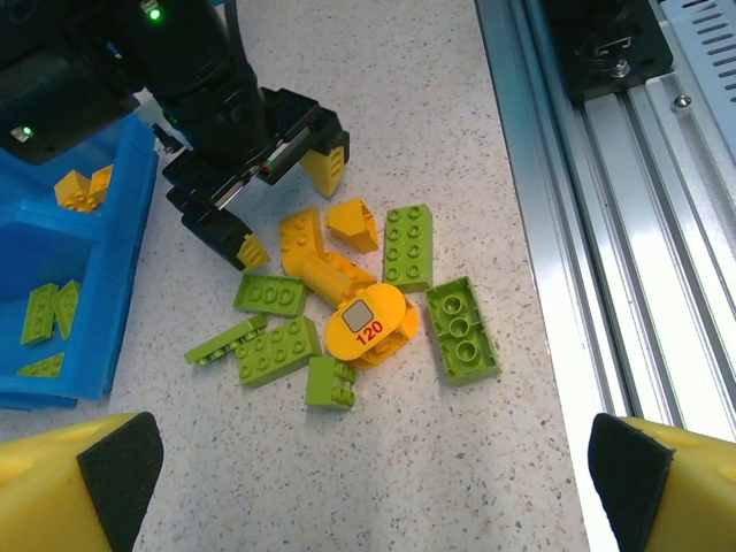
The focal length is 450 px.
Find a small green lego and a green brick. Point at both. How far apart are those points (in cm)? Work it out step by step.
Small green lego: at (466, 347), depth ≈ 28.6 cm
Green brick: at (407, 232), depth ≈ 33.3 cm
Difference in the image plane ≈ 8.5 cm
Depth difference = 33.3 - 28.6 = 4.7 cm
Distance = √(difference in the image plane² + depth difference²) = √(8.5² + 4.7²) = 9.7 cm
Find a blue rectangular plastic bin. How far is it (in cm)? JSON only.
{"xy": [54, 244], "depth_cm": 41.7}
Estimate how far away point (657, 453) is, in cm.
7.2
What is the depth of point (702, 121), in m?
0.297
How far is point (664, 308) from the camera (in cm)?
26.5
